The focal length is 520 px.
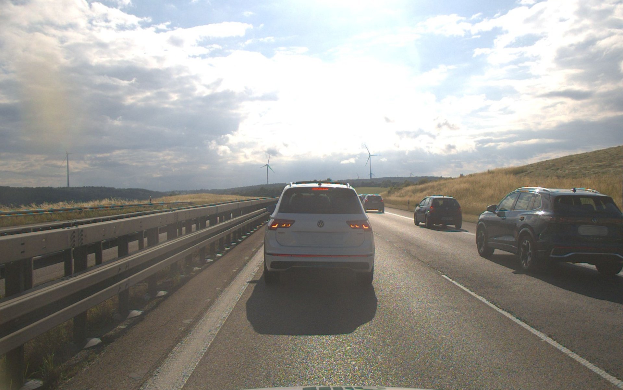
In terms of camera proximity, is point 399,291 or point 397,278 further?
point 397,278

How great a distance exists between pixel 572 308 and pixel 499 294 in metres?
1.11

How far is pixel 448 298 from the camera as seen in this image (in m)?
7.68

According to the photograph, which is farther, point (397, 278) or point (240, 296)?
point (397, 278)

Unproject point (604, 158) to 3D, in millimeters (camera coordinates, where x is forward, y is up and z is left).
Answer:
(72796, 4365, -39961)

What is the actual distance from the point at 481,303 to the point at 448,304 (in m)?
0.62

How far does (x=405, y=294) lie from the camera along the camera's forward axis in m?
7.97

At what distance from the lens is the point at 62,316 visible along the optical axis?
4220 millimetres

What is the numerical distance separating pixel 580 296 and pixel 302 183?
14.9 feet

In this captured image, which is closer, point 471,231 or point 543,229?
point 543,229

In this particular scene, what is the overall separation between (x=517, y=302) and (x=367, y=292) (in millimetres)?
2150

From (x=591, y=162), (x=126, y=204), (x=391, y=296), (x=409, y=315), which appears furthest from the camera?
(x=591, y=162)

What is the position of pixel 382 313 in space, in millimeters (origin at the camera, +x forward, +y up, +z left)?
(6736, -1492, -845)

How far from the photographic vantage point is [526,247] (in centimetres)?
1066

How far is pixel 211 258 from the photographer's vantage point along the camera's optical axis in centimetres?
1341

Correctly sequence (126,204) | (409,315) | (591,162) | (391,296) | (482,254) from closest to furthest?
(409,315) → (391,296) → (482,254) → (126,204) → (591,162)

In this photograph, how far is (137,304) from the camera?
7.62 meters

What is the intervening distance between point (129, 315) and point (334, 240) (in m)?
3.04

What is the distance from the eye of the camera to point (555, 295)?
26.1ft

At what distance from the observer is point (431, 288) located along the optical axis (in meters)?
8.46

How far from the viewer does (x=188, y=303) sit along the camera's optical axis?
732cm

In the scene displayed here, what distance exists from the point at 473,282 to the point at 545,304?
189 cm

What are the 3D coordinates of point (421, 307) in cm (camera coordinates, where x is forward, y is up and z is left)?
(714, -150, -143)
